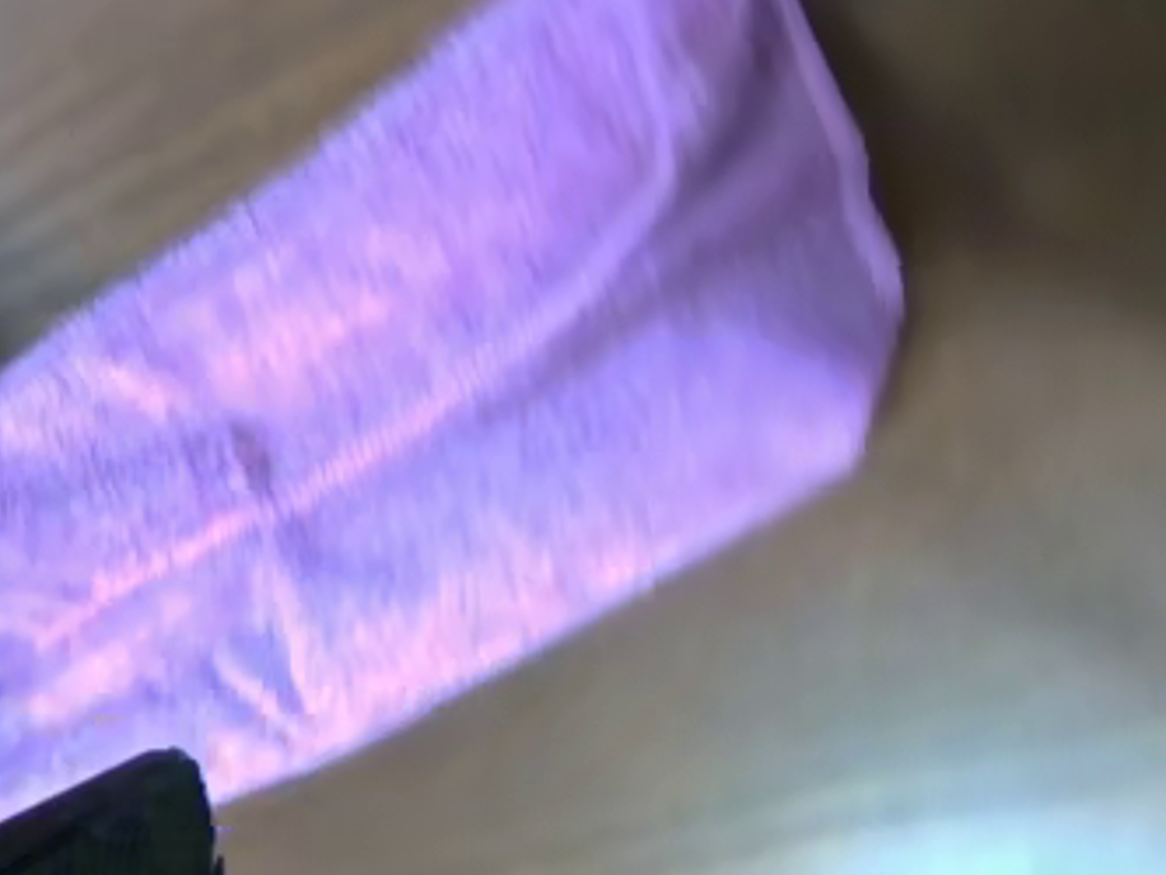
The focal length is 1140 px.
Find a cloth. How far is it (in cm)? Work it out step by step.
Pixel: (351, 484)
Edges: (211, 229), (468, 683)
Apparent size = √((468 − 211)² + (683 − 229)²) = 522 px
Real size ≈ 10.2 cm
Distance from the camera = focal length × real size ÷ apparent size = 1140 × 10.2 ÷ 522 = 22.3 cm
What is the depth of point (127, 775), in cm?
8.6
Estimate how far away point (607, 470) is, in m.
0.20
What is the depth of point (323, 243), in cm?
21.3
